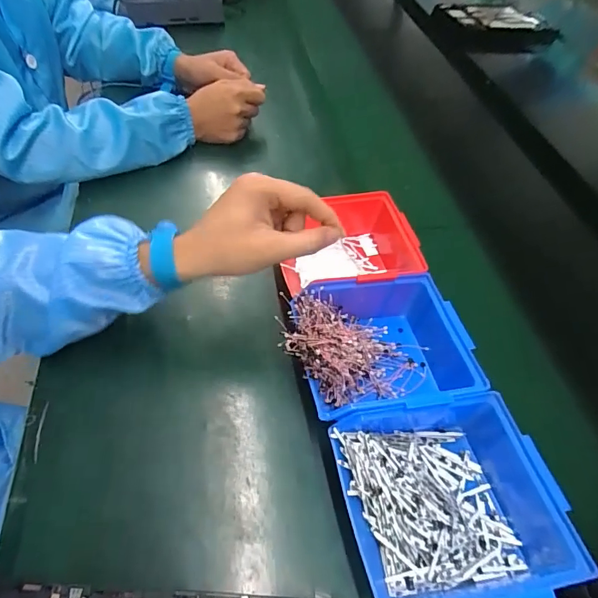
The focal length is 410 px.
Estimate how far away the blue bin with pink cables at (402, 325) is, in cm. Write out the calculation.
Edge pixels: (309, 381), (489, 382)
Physical span ≈ 16.4 cm
Apparent span = sqrt((489 - 309)^2 + (382 - 381)^2) = 180 px
Distance from the camera = focal length * physical span / apparent span = 410 * 16.4 / 180 = 37.4 cm
